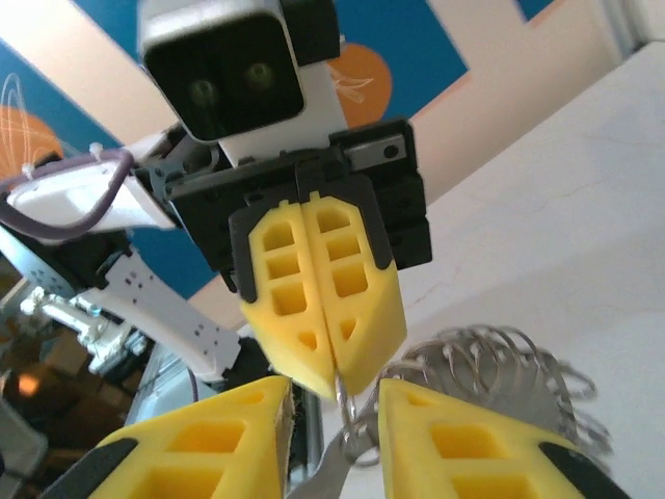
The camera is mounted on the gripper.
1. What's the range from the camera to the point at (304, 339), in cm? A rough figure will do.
Roughly 12 centimeters from the viewpoint.
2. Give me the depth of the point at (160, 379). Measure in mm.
Somewhere near 1019 millimeters.
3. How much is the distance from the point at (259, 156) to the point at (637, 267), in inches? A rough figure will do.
~17 inches
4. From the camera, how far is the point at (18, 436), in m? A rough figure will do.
Approximately 2.23 meters.
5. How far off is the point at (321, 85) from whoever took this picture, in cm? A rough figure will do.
15 centimeters or so.
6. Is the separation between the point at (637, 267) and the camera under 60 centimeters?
Yes.
